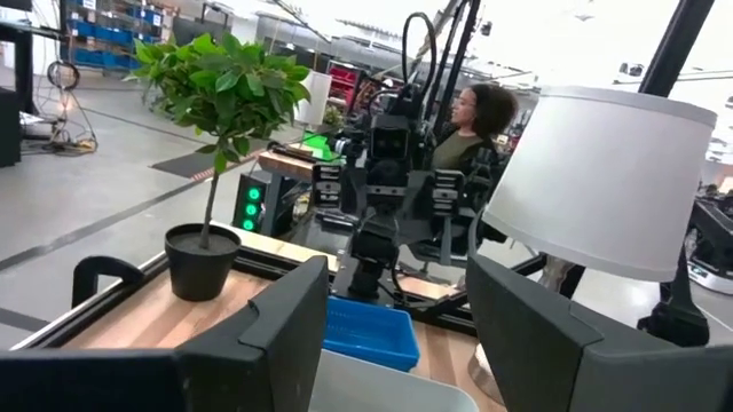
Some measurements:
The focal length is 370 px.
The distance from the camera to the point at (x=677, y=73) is 0.6 m.
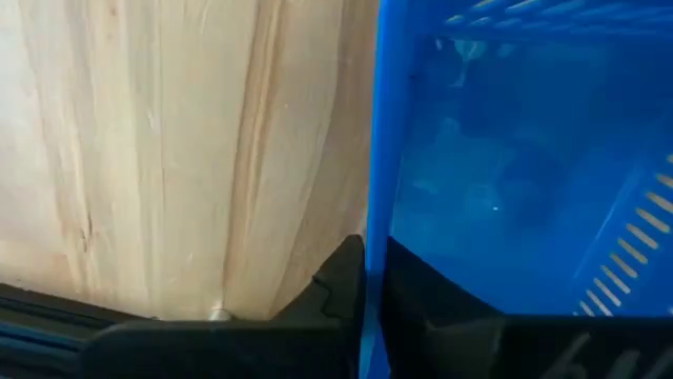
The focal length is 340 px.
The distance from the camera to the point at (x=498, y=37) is 0.1 m.
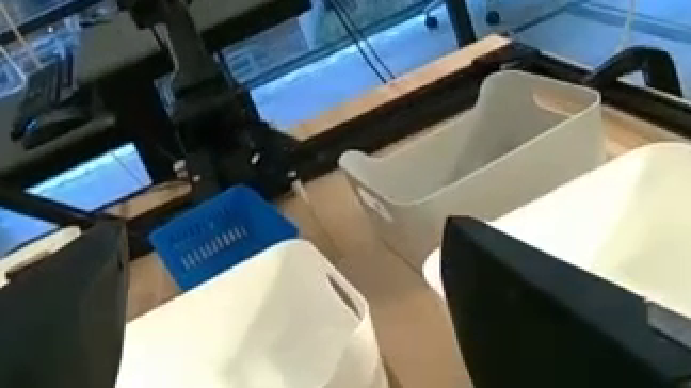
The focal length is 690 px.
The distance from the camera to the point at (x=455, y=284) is 0.1 m.
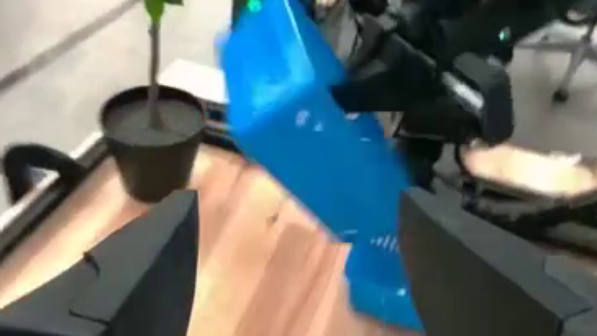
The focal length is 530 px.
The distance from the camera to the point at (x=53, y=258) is 0.5 m.
